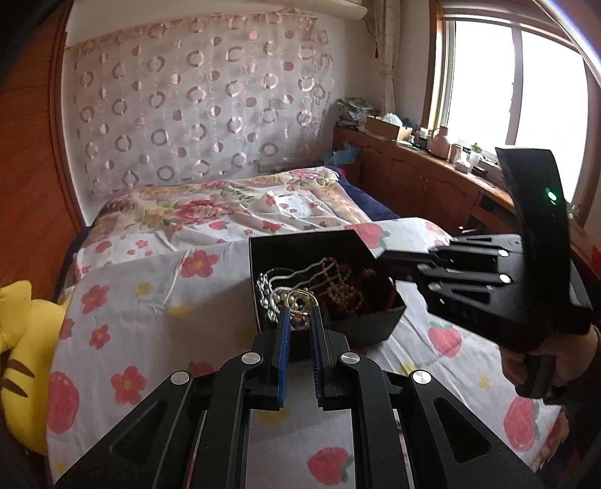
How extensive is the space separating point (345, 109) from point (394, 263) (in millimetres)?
2155

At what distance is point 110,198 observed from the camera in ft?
4.75

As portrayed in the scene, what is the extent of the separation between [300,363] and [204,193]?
1.11 metres

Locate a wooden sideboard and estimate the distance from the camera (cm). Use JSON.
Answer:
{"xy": [432, 181], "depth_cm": 123.4}

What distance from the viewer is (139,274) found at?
26.5cm

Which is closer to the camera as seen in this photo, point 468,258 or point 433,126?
point 468,258

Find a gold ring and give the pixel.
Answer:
(301, 299)

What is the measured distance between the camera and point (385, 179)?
1604 mm

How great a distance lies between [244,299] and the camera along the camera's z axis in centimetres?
25.3

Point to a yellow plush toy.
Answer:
[19,339]

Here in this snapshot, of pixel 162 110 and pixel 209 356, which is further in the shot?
pixel 162 110

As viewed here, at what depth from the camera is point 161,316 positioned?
220mm

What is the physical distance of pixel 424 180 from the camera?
1.29 m

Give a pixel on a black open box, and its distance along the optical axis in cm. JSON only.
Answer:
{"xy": [361, 331], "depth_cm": 18.5}

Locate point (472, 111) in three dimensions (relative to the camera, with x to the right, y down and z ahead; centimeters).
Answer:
(135.2, -113.2, 115.0)

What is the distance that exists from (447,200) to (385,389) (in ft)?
4.79

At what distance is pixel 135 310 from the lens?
0.22m

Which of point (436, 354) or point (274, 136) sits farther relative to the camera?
point (274, 136)

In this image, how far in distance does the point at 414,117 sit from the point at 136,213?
6.989 ft

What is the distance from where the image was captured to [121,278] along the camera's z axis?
25.6 centimetres

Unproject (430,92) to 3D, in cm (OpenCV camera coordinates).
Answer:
(106.9, -133.7, 130.6)
